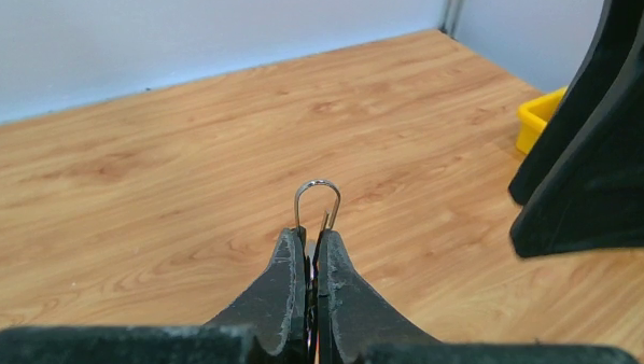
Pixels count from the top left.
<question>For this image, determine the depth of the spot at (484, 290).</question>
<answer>46.7 centimetres</answer>
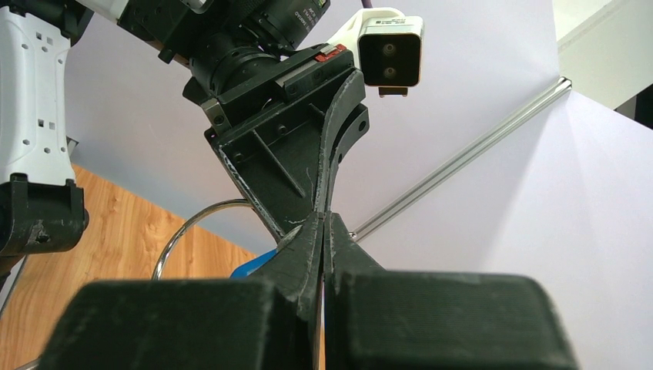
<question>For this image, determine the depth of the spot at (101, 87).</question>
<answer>57.4 centimetres</answer>
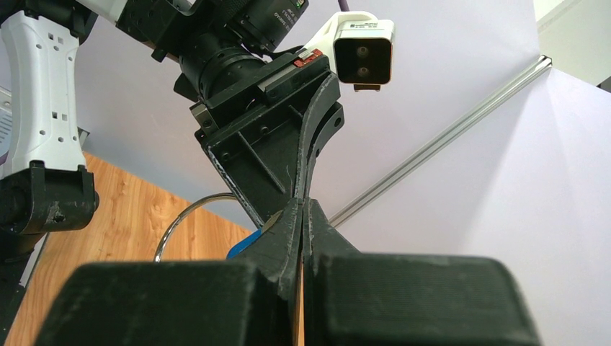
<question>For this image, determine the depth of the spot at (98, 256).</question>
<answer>48.5 centimetres</answer>
